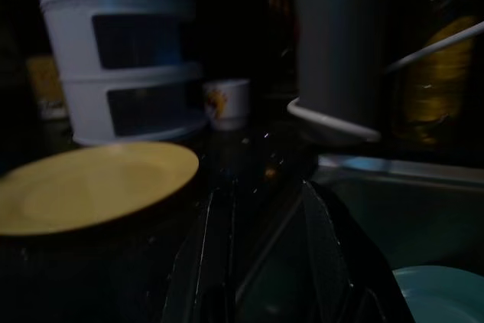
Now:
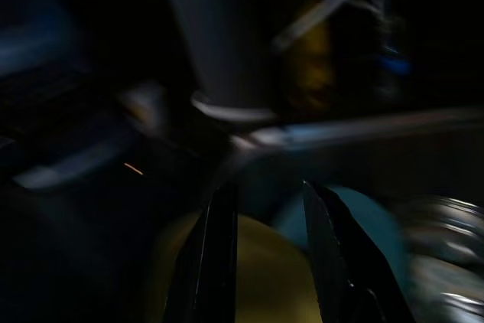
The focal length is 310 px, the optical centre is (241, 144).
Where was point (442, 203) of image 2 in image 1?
out of view
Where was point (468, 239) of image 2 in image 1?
out of view
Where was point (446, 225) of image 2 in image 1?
out of view
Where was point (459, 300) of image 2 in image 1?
out of view
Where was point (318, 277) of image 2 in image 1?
on the gripper
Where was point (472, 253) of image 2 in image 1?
out of view
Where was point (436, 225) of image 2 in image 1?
out of view
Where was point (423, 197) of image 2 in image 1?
out of view
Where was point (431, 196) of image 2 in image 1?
out of view
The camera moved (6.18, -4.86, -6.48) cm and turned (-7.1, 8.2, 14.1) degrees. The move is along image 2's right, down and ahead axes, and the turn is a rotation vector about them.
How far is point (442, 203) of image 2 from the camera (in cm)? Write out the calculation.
Same point in image 1: out of view, so can't triangulate
Estimated depth ≈ 47.2 cm
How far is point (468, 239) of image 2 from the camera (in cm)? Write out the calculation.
Same point in image 1: out of view, so can't triangulate
Estimated depth ≈ 43.4 cm
